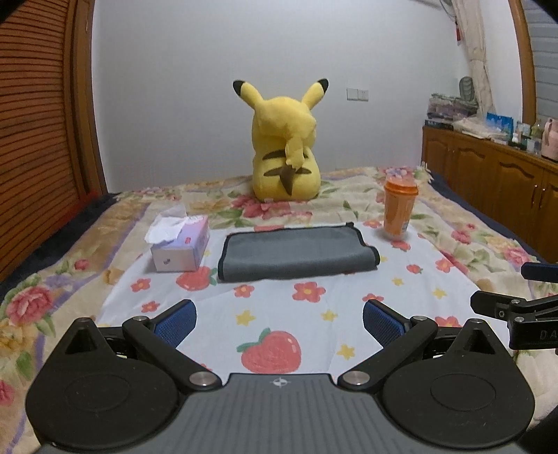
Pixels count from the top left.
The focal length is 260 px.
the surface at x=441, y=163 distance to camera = 160 centimetres
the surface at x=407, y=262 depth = 49 centimetres
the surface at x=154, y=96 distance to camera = 145 centimetres
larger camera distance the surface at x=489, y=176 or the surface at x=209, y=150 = the surface at x=209, y=150
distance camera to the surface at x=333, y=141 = 176 centimetres
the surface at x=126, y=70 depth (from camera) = 131 centimetres
